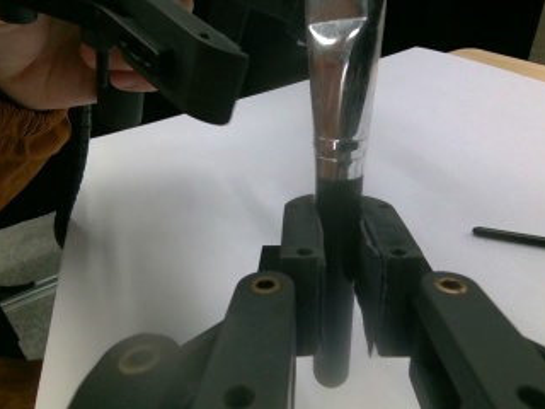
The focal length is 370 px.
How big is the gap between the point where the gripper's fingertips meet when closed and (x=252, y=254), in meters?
0.153

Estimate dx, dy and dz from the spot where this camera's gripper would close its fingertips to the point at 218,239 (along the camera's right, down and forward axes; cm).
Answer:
(-5.7, 2.0, 16.8)

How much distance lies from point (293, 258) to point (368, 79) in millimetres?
37

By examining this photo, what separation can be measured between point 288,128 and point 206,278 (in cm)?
21.3

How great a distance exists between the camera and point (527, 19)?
1019 millimetres

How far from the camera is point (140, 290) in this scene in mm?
253

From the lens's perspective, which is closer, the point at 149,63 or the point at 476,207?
the point at 149,63

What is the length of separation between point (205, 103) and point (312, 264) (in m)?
0.055

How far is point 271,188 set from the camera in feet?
1.046

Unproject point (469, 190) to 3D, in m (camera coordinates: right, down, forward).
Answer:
(0.148, -0.011, 0.266)

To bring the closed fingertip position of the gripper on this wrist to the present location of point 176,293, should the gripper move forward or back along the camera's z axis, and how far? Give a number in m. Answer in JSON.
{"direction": "forward", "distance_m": 0.132}

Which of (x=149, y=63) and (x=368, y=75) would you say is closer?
(x=368, y=75)

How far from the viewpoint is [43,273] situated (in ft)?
4.413

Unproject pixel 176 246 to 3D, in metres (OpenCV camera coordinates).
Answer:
(-0.071, 0.031, 0.282)

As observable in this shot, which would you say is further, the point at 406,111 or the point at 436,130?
the point at 406,111

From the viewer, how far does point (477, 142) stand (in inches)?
12.34

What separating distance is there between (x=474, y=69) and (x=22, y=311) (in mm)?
1408

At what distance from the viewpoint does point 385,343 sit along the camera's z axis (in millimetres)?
76

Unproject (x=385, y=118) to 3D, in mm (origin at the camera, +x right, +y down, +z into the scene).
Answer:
(120, -91, 381)

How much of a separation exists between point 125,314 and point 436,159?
26.5cm

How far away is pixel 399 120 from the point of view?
1.225 feet

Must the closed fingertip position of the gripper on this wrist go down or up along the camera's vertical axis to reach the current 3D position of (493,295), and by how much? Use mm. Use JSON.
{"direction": "down", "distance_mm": 44}

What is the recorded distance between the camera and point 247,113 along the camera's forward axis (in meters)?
0.460

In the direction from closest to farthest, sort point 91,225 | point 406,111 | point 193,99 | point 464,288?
1. point 464,288
2. point 193,99
3. point 91,225
4. point 406,111

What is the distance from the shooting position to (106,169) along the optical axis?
1.339ft

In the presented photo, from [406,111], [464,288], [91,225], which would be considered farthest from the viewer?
[406,111]

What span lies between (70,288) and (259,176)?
169 mm
